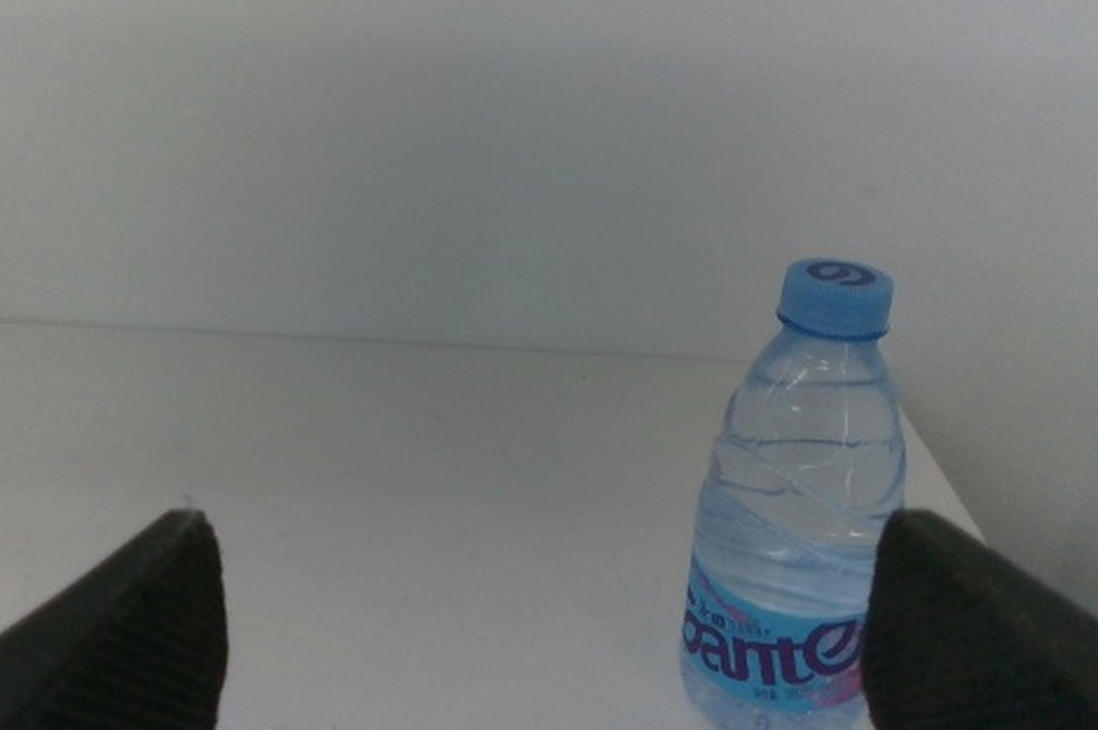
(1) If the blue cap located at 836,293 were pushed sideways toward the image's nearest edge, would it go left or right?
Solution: Right.
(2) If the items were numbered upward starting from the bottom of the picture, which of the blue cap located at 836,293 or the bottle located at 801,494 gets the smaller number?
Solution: The bottle.
